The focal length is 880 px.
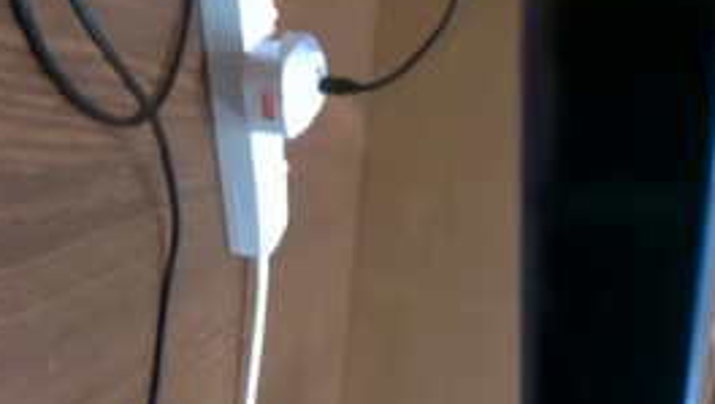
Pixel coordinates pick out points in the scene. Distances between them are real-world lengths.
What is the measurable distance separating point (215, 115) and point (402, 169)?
0.463 meters

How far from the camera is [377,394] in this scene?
103.9 centimetres

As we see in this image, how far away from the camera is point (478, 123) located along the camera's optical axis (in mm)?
986

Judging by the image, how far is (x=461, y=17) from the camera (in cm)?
98.0

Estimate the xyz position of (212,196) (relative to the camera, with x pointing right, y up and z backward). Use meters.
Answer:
(-0.086, 0.002, -0.579)

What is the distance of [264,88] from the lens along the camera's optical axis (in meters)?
0.534

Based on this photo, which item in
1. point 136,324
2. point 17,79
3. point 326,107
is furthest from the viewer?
point 326,107

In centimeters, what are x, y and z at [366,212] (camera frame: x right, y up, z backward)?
(1.4, -1.4, -102.2)

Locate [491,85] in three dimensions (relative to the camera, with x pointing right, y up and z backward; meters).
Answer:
(0.149, 0.127, -0.979)

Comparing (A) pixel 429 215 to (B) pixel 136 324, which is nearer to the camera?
(B) pixel 136 324

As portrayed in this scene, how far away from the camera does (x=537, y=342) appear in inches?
2.04

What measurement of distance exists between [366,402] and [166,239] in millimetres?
576

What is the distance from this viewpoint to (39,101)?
38.9cm

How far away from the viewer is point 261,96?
53.7 cm

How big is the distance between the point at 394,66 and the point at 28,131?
64.7 cm

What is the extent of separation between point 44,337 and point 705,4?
40.1cm

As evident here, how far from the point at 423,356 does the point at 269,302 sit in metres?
0.354

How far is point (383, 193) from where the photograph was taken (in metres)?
1.016

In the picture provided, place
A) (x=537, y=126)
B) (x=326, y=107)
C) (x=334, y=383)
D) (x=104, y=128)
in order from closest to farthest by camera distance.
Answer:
(x=537, y=126) → (x=104, y=128) → (x=326, y=107) → (x=334, y=383)

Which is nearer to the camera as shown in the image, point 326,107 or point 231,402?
point 231,402

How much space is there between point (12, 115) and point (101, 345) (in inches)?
5.24

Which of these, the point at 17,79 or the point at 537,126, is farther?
the point at 17,79

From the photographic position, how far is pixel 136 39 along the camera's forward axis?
0.465 m
